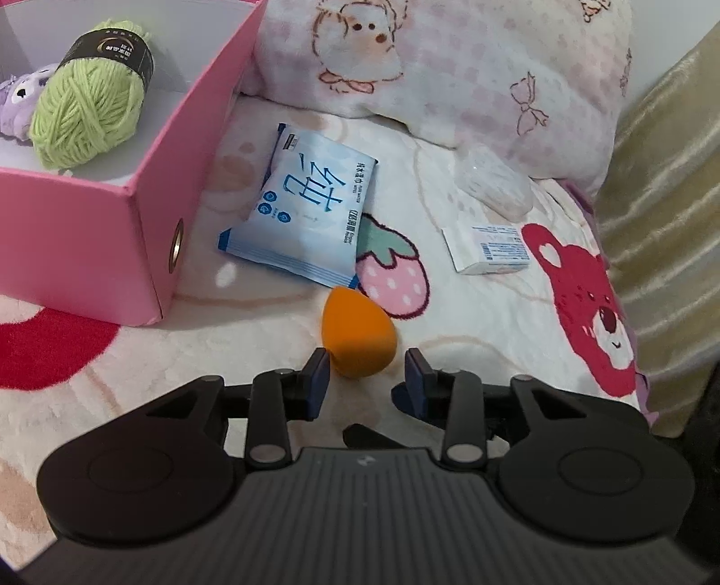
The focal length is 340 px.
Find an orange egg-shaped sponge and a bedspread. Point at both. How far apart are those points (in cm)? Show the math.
Orange egg-shaped sponge: at (358, 332), depth: about 15.9 cm
Bedspread: at (241, 319), depth: about 17.2 cm
Offset across the image: about 6.4 cm
Depth offset = 17.2 - 15.9 = 1.3 cm
Distance = sqrt(offset across the image^2 + depth offset^2) = sqrt(6.4^2 + 1.3^2) = 6.5 cm
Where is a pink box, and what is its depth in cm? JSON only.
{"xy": [91, 242], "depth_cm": 7.5}
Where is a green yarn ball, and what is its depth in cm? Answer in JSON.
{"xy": [108, 96], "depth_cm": 12.6}
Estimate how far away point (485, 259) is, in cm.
25.4
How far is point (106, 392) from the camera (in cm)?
11.9
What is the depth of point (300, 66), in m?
0.241
